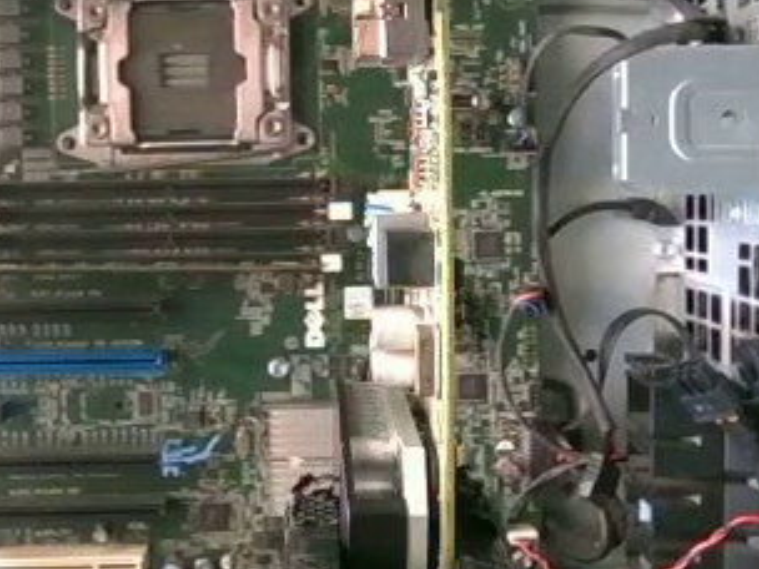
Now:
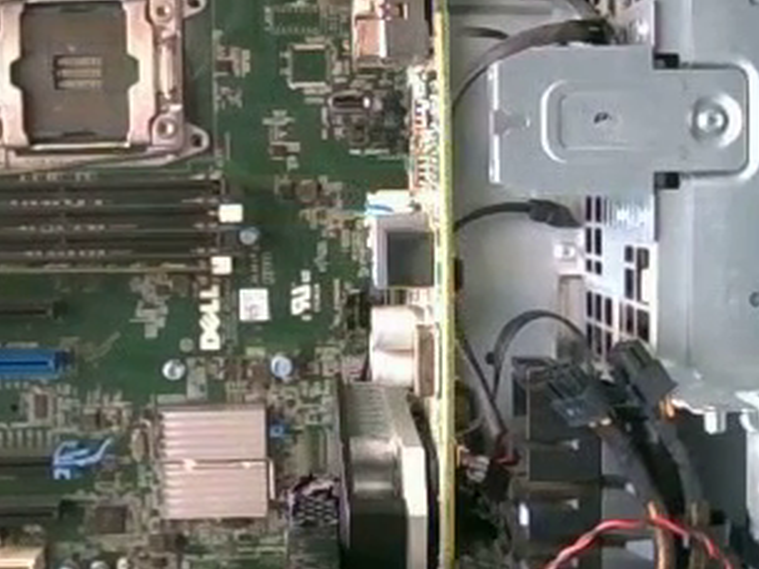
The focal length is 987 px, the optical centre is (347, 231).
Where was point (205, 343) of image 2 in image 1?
[310, 340]
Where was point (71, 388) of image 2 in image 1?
[175, 385]
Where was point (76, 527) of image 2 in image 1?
[179, 525]
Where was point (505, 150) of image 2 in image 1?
[633, 149]
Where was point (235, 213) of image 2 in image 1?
[344, 211]
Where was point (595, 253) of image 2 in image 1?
[698, 251]
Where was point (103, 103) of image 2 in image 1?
[210, 101]
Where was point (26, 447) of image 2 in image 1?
[130, 445]
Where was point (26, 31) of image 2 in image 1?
[133, 29]
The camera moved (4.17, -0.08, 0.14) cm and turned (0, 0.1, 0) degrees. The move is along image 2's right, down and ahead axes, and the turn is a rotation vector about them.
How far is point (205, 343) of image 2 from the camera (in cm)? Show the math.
Match in image 1: (310, 340)
Lens distortion: small
With the camera's turn undone = (310, 340) rotated by (0, -0.1, 0) degrees = (308, 340)
Disparity in x = 308 - 205 = 103 px
Pixels from centre = 308 - 347 = -39 px
Depth = (focal length * move right - pixels from centre * move ahead) / disparity = (987 * 4.17 - (-39) * 0.14) / 103 = (4115.79 - (-5.46)) / 103 = 4121.25 / 103 = 40.0 cm
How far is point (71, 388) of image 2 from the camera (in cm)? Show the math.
Match in image 1: (175, 385)
Lens distortion: small
With the camera's turn undone = (175, 385) rotated by (0, -0.1, 0) degrees = (173, 385)
Disparity in x = 173 - 71 = 102 px
Pixels from centre = 173 - 347 = -174 px
Depth = (focal length * move right - pixels from centre * move ahead) / disparity = (987 * 4.17 - (-174) * 0.14) / 102 = (4115.79 - (-24.36)) / 102 = 4140.15 / 102 = 40.6 cm
